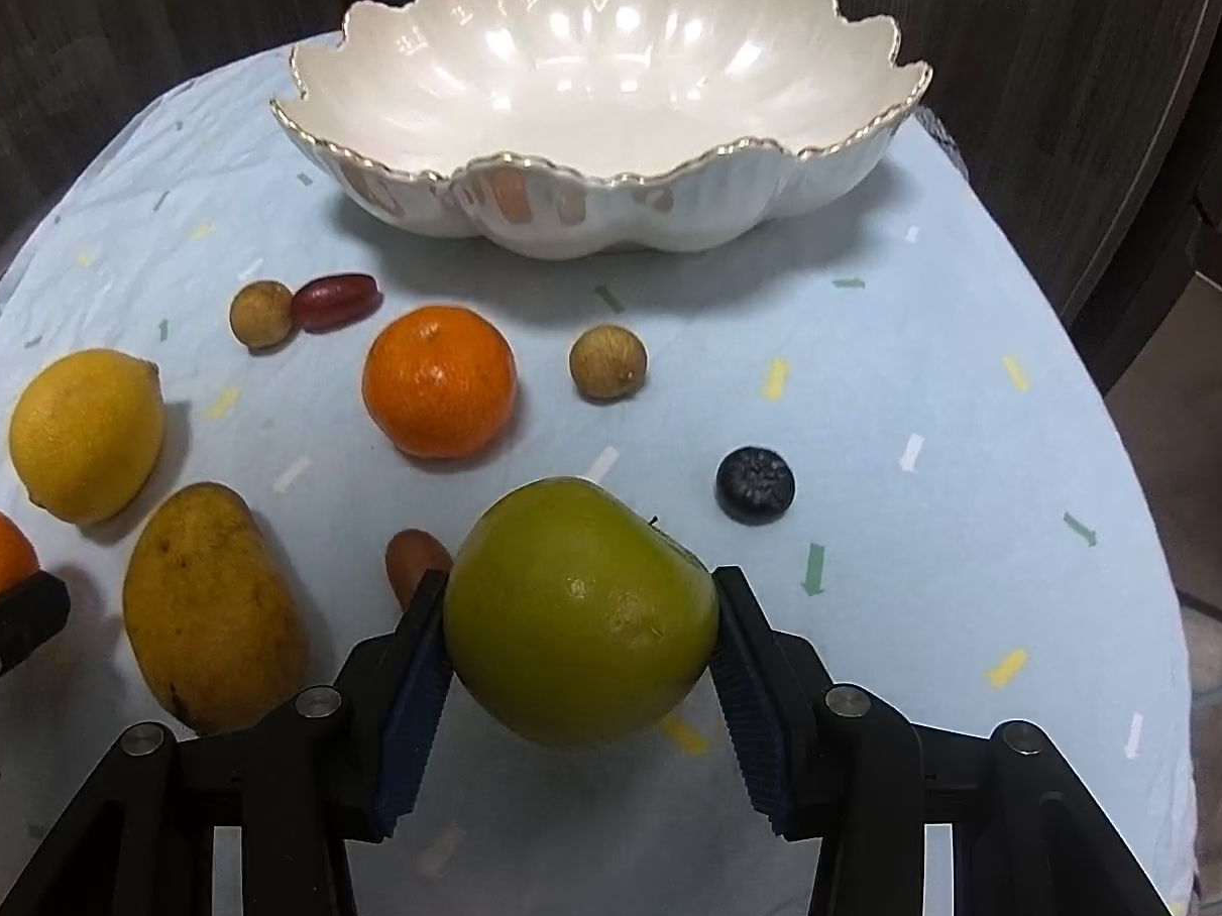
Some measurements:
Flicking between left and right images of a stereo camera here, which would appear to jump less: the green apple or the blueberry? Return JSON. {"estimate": "the blueberry"}
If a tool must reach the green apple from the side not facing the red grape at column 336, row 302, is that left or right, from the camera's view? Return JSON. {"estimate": "right"}
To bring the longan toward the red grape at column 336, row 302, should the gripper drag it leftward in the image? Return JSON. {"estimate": "yes"}
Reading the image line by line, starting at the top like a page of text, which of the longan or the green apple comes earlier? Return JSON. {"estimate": "the longan"}
